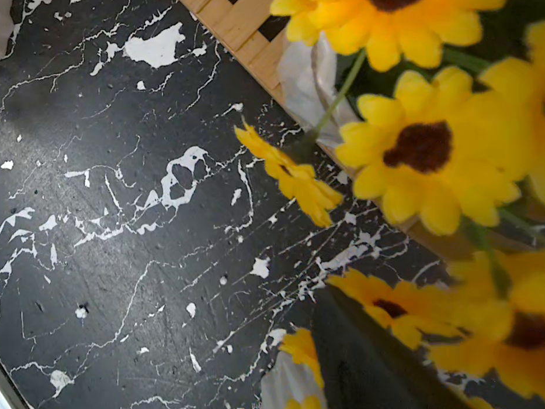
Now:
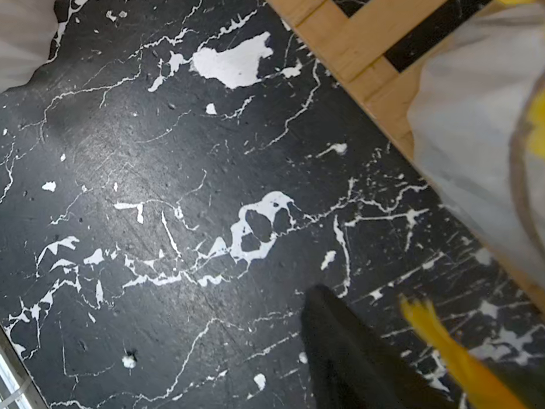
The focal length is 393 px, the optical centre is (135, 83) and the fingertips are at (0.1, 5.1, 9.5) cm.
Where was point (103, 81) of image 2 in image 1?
[52, 69]
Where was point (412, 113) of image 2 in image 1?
[278, 67]
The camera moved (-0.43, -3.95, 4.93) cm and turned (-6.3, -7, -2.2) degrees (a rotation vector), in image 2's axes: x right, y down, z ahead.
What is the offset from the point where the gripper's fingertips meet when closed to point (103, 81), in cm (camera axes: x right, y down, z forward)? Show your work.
Same point in image 1: (52, 69)
Lens distortion: small
With the camera's turn undone = (52, 69) rotated by (6.3, 7, 2.2) degrees = (102, 24)
Parallax in y = 24 - 81 = -57 px
Pixels from centre = 24 - 83 = -59 px
Depth = (focal length * move down - pixels from centre * move ahead) / parallax = (393 * (-3.95) - (-59) * 4.93) / (-57) = (-1552.35 - (-290.87)) / (-57) = -1261.48 / (-57) = 22.1 cm
Right of the camera = (x - centre x) * depth / focal length = (103 - 135) * 22.1 / 393 = -1.8 cm
Down from the camera = (y - centre y) * depth / focal length = (81 - 83) * 22.1 / 393 = -0.1 cm
From the fingertips = (right, down, depth) - fingertips = (-1.8, -0.1, 22.1) - (0.1, 5.1, 9.5) = (-1.9, -5.2, 12.6) cm
If I closed now, would that point be between the fingertips? no
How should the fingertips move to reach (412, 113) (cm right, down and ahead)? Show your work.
Same point in image 1: (278, 67)
Lens distortion: small
With the camera's turn undone = (278, 67) rotated by (6.3, 7, 2.2) degrees = (338, 28)
Parallax in y = 28 - 113 = -85 px
Pixels from centre = 28 - 83 = -55 px
Depth = (focal length * move down - pixels from centre * move ahead) / parallax = (393 * (-3.95) - (-55) * 4.93) / (-85) = (-1552.35 - (-271.15)) / (-85) = -1281.2 / (-85) = 15.1 cm
Right of the camera = (x - centre x) * depth / focal length = (412 - 135) * 15.1 / 393 = 10.6 cm
Down from the camera = (y - centre y) * depth / focal length = (113 - 83) * 15.1 / 393 = 1.2 cm
From the fingertips = (right, down, depth) - fingertips = (10.6, 1.2, 15.1) - (0.1, 5.1, 9.5) = (10.5, -3.9, 5.6) cm
If I closed now, would that point be between the fingertips? no
